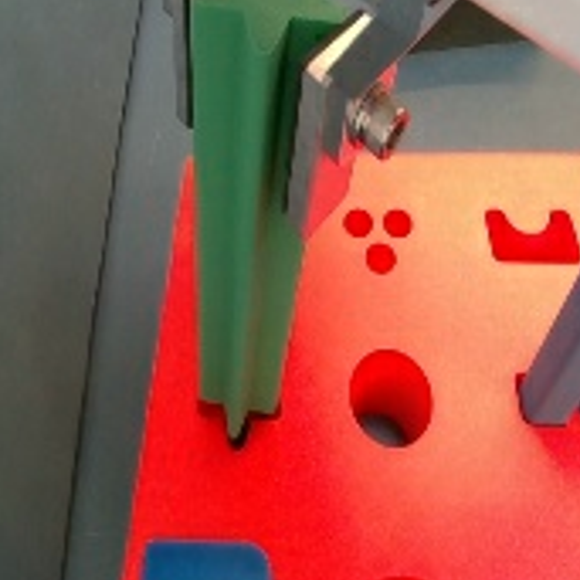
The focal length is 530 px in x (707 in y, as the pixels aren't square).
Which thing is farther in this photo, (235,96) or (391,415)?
(391,415)

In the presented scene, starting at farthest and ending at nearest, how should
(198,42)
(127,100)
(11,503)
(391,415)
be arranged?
(127,100)
(391,415)
(11,503)
(198,42)

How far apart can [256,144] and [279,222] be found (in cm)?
3.0

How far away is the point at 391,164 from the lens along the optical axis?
302mm

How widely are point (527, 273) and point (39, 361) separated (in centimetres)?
25.0

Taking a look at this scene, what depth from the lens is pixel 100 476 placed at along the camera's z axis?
275 millimetres

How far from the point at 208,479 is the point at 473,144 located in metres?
0.26

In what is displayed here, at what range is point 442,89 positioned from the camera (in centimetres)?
40.3

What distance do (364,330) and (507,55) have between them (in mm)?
256

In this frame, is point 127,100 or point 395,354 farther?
point 127,100

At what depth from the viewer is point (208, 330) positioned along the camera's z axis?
19.0 cm

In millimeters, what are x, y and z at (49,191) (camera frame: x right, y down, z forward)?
(-148, -45, 310)

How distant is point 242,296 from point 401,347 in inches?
4.26

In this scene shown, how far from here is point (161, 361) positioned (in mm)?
250

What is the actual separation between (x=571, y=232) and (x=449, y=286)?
2.78 inches

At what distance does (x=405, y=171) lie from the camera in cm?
29.9

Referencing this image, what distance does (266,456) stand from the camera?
0.23 m

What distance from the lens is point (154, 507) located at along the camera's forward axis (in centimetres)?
22.0

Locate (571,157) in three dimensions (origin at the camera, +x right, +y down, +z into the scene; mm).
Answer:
(151, -54, 303)

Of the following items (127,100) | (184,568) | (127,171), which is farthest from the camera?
(127,100)

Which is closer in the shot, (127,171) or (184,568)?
(184,568)

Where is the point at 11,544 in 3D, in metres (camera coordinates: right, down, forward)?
(-0.128, 0.088, 0.234)

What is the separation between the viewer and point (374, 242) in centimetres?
27.8
